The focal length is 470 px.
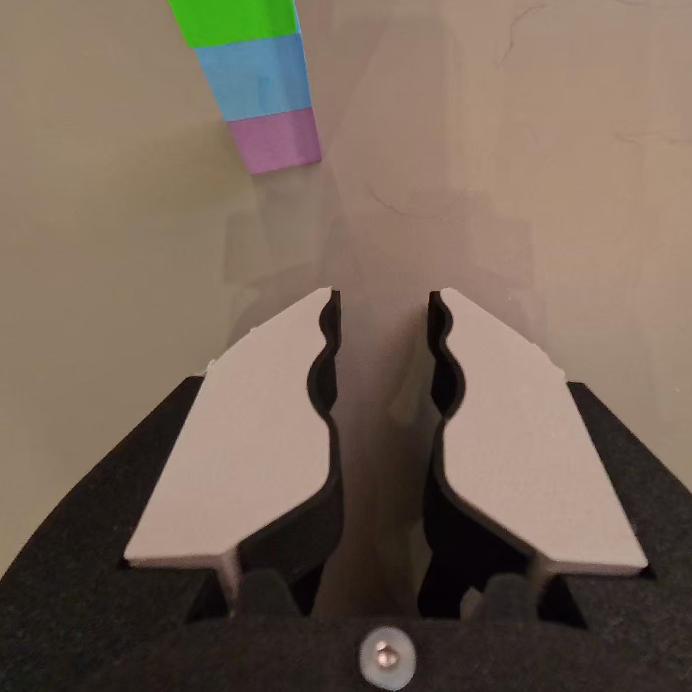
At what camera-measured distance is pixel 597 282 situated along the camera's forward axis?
0.145 meters

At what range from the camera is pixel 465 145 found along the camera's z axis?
0.514ft

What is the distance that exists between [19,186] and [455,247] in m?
0.145

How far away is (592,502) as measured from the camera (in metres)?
0.068

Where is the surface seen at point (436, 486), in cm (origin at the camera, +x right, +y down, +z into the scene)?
(1.5, 2.2, 7.2)

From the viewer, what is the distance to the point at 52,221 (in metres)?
0.160

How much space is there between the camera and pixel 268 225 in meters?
0.156

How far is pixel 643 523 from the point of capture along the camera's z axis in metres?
0.065

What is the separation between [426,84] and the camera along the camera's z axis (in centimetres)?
16.2

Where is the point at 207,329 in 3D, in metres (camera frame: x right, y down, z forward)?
(-0.042, -0.006, 0.151)

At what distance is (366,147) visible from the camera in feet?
0.521

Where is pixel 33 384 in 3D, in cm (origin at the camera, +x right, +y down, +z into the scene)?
(-9.2, 1.1, 15.1)

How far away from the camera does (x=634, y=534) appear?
6.3cm
